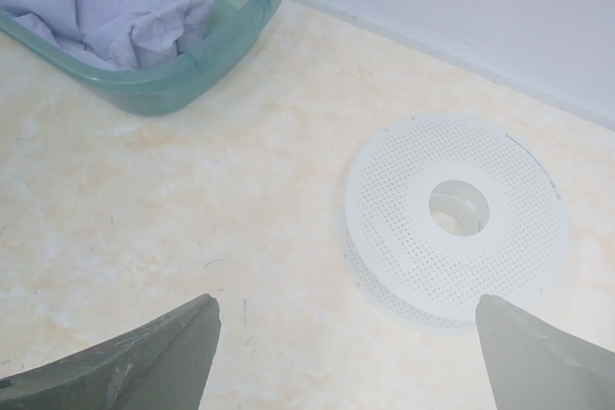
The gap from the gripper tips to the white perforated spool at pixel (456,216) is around 29 cm.
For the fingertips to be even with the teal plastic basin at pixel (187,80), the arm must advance 28 cm.
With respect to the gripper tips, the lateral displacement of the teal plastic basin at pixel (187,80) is 15 cm left.
